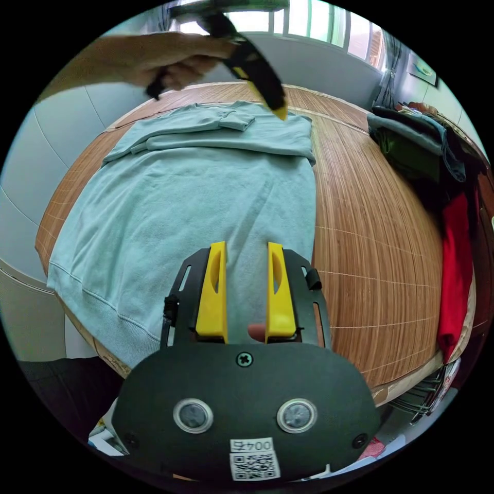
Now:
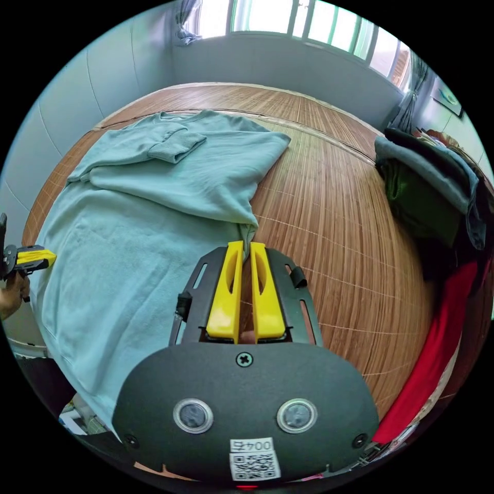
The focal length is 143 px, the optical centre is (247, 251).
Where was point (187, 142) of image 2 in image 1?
[244, 119]
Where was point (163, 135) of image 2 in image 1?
[219, 114]
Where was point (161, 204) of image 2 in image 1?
[252, 149]
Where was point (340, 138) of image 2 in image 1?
[339, 117]
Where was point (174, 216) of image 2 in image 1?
[265, 156]
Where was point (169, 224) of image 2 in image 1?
[263, 160]
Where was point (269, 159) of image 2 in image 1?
[308, 129]
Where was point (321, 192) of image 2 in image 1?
[342, 149]
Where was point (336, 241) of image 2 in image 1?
[360, 173]
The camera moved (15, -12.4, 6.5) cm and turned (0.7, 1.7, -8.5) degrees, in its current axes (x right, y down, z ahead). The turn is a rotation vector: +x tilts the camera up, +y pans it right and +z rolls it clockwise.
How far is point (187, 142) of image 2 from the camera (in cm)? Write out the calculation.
Match in image 1: (244, 119)
Lens distortion: too large to triangulate
Depth ≈ 21.7 cm
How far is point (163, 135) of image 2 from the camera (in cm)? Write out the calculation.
Match in image 1: (219, 114)
Lens distortion: too large to triangulate
Depth ≈ 21.9 cm
